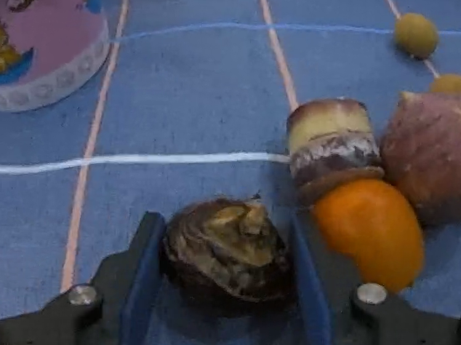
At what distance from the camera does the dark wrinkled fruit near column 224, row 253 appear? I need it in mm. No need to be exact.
99 millimetres
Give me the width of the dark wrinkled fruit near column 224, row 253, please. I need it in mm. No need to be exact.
35 millimetres
